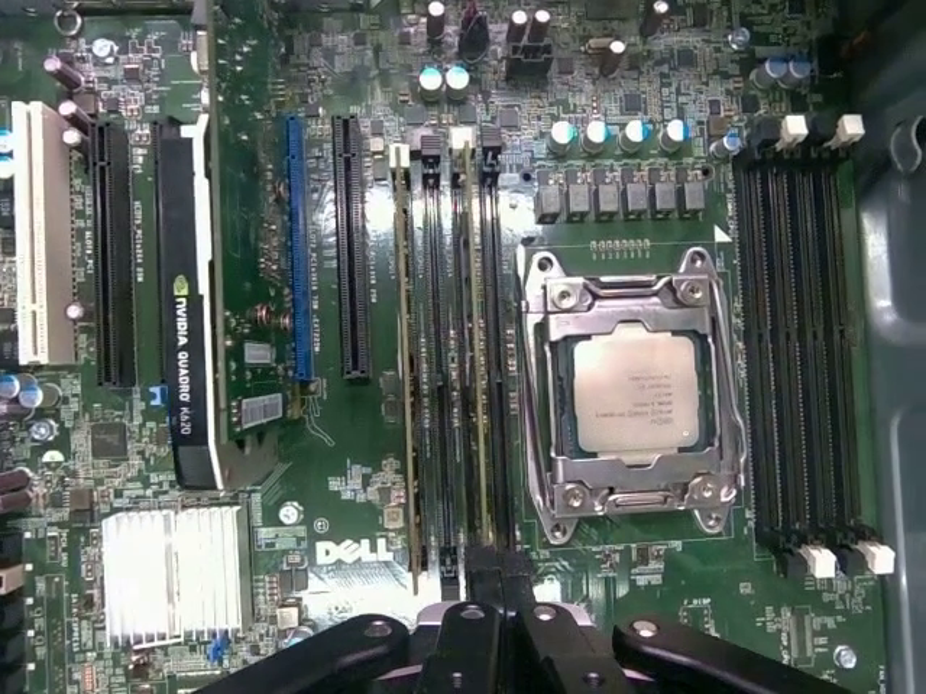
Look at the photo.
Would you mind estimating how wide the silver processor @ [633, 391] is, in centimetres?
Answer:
4.4 cm
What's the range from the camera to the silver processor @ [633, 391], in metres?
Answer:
0.198 m
